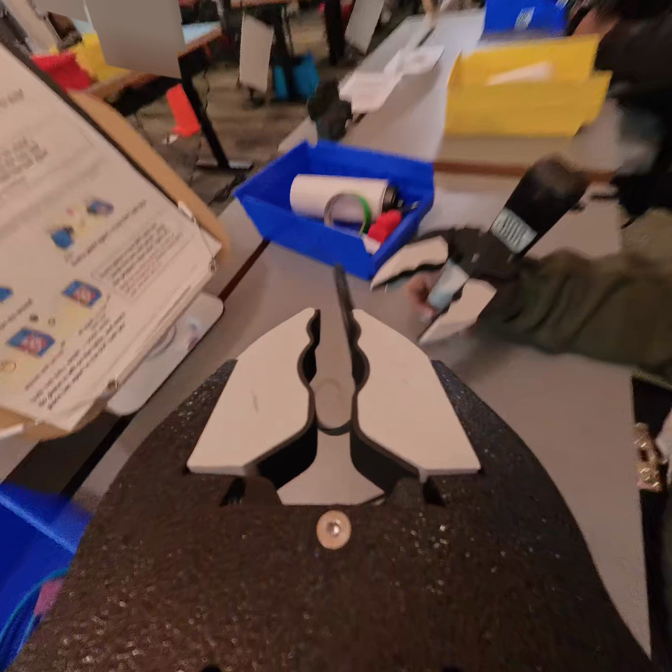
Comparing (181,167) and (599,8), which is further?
(181,167)

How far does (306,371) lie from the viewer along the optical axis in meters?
0.093

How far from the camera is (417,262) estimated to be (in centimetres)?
26.6

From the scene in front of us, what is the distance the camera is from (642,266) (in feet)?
1.005

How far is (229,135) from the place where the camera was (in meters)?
2.678

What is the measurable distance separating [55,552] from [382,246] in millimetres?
566

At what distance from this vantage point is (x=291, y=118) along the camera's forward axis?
8.826 ft

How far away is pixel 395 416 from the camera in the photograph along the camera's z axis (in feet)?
0.244

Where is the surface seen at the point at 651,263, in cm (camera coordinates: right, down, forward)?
(34.7, -8.0, 31.0)

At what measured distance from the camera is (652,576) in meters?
0.255

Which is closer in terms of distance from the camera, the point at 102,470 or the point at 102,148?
the point at 102,148

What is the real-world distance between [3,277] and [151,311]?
12.0 centimetres

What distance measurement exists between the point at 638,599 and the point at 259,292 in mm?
559

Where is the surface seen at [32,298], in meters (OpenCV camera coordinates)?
(-0.297, -0.037, 0.275)

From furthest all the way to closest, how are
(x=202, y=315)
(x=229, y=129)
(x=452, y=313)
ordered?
(x=229, y=129) > (x=202, y=315) > (x=452, y=313)

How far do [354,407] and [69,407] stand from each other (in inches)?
13.60

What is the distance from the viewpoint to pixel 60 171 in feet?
0.972

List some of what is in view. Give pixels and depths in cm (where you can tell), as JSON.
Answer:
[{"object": "green-edged tape ring", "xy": [349, 214]}, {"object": "white roll", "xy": [338, 189], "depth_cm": 51.8}, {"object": "bin", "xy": [301, 225], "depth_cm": 44.9}, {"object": "red block", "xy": [385, 225], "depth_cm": 44.9}]
